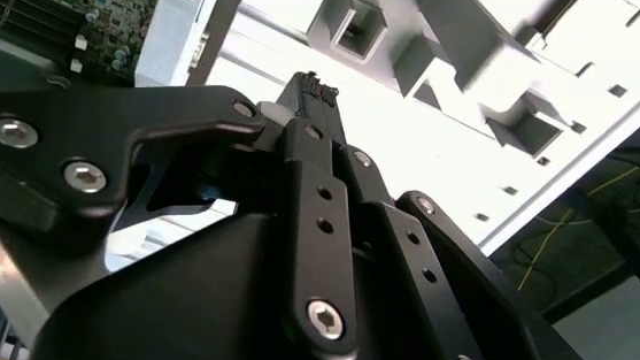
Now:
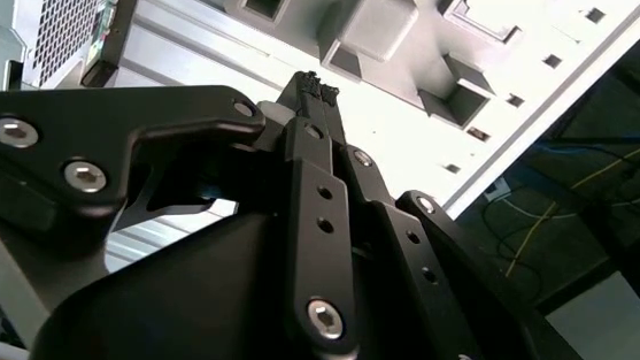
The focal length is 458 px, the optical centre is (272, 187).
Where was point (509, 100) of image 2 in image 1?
[571, 127]
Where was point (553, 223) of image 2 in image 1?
[569, 229]
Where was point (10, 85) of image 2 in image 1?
hidden
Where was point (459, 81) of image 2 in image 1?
[535, 113]
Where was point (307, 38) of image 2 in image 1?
[386, 71]
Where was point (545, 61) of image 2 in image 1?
[610, 91]
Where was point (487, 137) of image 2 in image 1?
[547, 162]
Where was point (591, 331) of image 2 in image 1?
[605, 336]
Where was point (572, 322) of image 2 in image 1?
[586, 326]
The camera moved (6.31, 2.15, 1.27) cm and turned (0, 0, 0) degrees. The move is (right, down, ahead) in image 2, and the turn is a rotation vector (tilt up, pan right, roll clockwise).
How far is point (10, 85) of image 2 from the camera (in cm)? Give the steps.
Match in image 1: hidden, so can't triangulate
Depth by eye ≈ 22.2 cm
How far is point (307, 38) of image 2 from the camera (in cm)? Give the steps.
Match in image 1: (386, 71)
Lens distortion: small
Corrected for the turn = (386, 71) rotated by (0, 0, 0) degrees = (386, 71)
Disparity in x = 386 - 307 = 79 px
Pixels from centre = 386 - 272 = 114 px
Depth = (focal length × move right - pixels from centre × move ahead) / disparity = (458 × 6.31 - 114 × 1.27) / 79 = (2889.98 - 144.78) / 79 = 2745.2 / 79 = 34.7 cm
